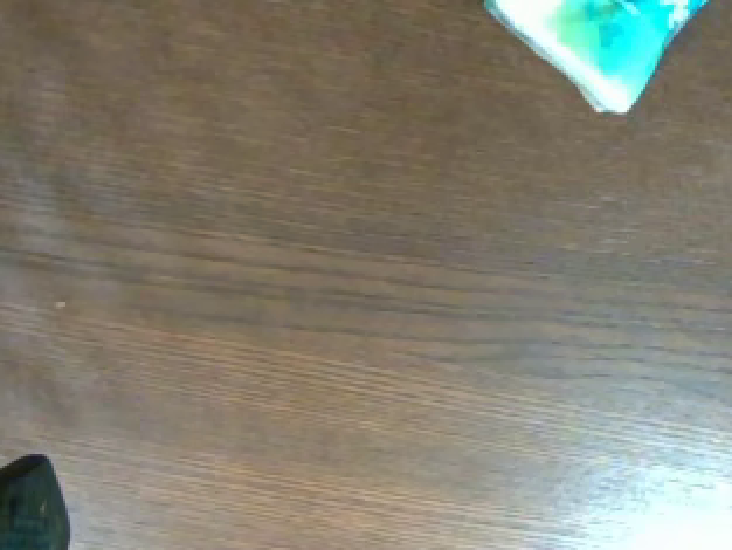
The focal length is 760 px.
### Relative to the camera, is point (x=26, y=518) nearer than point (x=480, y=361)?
yes

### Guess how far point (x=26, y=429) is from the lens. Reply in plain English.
The depth is 11.4 inches.

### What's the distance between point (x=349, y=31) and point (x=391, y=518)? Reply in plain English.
It comes to 6.9 inches.

